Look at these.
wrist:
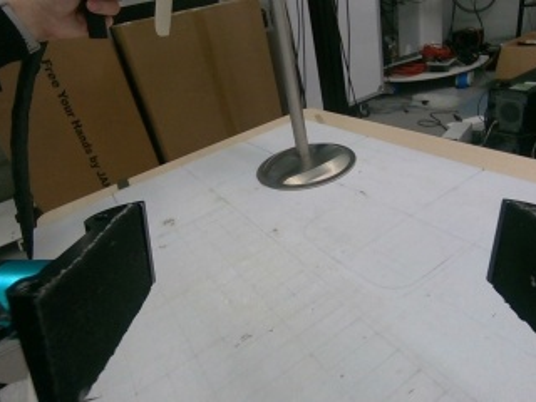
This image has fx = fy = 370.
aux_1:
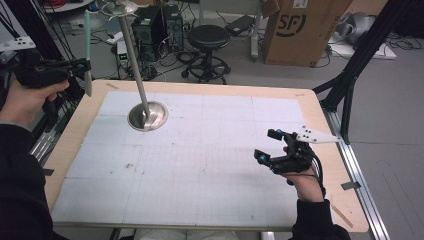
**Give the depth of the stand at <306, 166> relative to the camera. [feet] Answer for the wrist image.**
1.7 feet

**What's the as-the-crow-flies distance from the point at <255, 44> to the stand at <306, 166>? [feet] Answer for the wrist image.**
5.9 feet

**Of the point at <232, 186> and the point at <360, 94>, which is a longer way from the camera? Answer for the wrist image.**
the point at <360, 94>

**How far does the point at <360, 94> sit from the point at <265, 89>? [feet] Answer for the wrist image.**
2.7 feet

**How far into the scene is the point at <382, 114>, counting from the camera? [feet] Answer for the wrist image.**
8.6 feet

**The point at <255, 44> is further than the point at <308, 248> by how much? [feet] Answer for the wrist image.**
5.7 feet

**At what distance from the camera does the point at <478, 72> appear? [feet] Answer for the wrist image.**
9.6 feet

